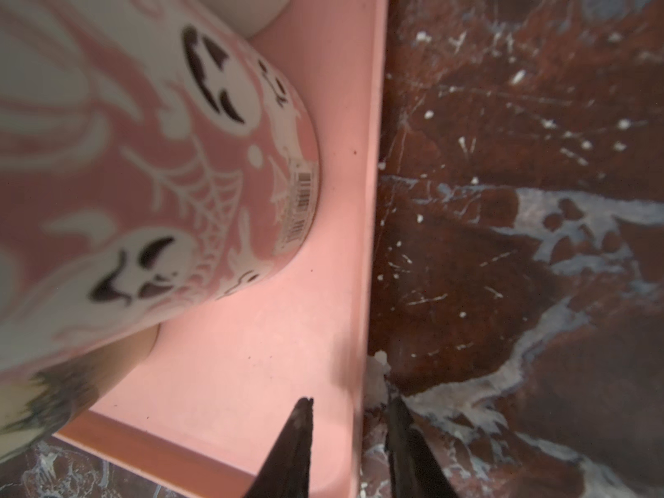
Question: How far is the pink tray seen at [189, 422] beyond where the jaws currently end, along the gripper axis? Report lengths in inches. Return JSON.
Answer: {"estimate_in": 1.1}

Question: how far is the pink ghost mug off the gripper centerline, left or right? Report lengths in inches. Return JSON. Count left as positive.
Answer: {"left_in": 1.2}

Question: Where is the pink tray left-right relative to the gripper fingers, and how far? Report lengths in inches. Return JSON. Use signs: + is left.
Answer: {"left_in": 3.0}

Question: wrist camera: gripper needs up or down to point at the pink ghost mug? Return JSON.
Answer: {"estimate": "up"}

